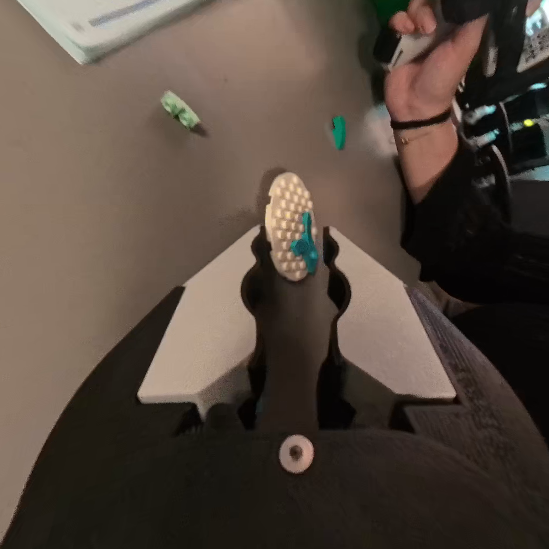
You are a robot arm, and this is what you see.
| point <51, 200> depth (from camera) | 4.2in |
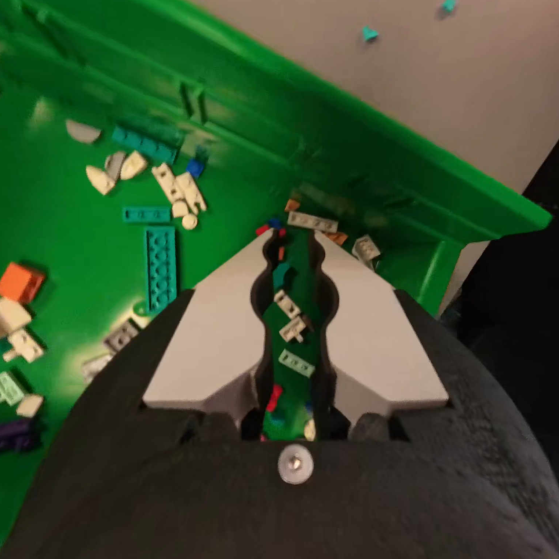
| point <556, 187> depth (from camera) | 9.1in |
